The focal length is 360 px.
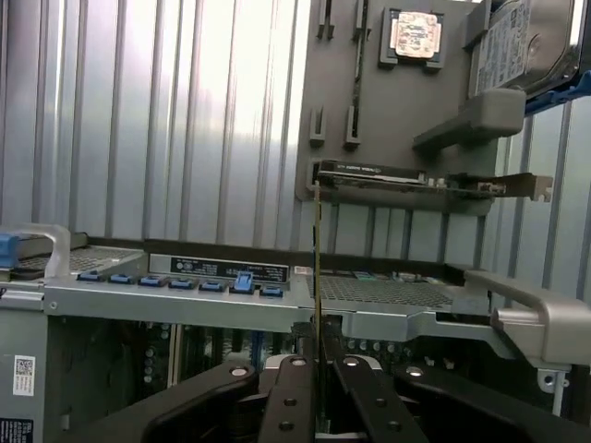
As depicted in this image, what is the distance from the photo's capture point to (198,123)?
1.238 feet

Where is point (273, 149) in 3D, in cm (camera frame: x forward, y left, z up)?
(38.0, 2.2, 7.9)

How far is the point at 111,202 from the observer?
1.245 ft

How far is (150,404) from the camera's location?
8.3 centimetres

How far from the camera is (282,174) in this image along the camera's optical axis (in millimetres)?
382

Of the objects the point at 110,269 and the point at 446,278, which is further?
the point at 446,278

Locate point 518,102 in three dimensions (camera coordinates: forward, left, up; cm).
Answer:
(23.9, -14.9, 8.2)

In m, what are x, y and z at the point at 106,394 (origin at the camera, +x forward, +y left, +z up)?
(0.315, 0.164, -0.148)

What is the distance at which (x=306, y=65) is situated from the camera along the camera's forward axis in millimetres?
372

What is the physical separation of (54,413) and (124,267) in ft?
0.373

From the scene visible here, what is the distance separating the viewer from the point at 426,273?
0.373 m

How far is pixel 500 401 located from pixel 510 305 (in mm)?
196

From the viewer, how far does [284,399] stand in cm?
8.6

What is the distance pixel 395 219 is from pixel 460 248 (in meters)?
0.077

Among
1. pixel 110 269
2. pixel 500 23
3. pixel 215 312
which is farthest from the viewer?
pixel 500 23

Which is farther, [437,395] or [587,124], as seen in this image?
[587,124]

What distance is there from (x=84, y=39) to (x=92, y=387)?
0.338m

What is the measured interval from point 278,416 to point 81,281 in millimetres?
212

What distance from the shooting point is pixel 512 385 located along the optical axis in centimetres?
28.2

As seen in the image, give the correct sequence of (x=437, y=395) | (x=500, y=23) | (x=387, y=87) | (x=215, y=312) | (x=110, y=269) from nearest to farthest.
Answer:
(x=437, y=395), (x=215, y=312), (x=110, y=269), (x=500, y=23), (x=387, y=87)

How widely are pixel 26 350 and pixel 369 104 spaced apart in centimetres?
35.0

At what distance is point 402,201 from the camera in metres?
0.383

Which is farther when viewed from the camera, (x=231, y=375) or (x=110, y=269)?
(x=110, y=269)
